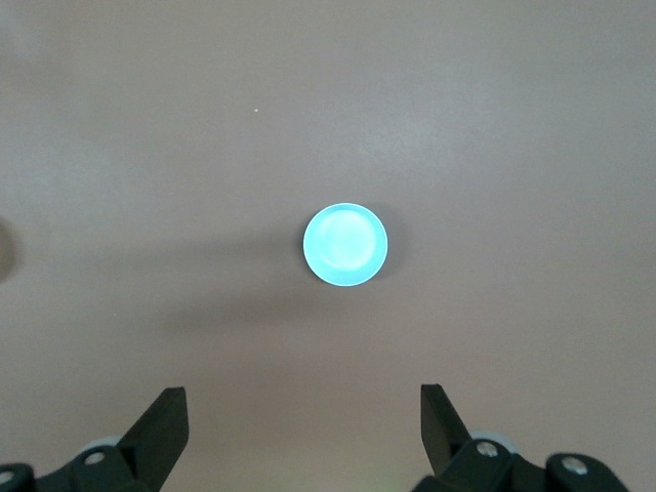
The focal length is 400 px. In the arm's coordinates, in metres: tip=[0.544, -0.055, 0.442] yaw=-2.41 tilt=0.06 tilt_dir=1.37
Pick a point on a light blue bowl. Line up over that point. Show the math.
Light blue bowl: at (344, 241)
Spot straight below the gripper: (335, 241)
Error right in the image ~ 0.013 m
Error up in the image ~ 0.000 m
Image right, in the arm's axes = (cos(yaw), sin(yaw)) = (cos(-2.41), sin(-2.41)) = (-0.744, -0.668)
Image up, in the arm's axes = (-sin(yaw), cos(yaw)) = (0.668, -0.744)
Move = error right * image right + error up * image up = 0.013 * (-0.744, -0.668) + 0.000 * (0.668, -0.744) = (-0.010, -0.009) m
Target = tip + move = (0.544, -0.055) + (-0.010, -0.009) = (0.534, -0.064) m
Distance to move = sqrt((-0.010)**2 + (-0.009)**2) = 0.013 m
Already lined up (within 0.02 m)? 0.013 < 0.02, so yes
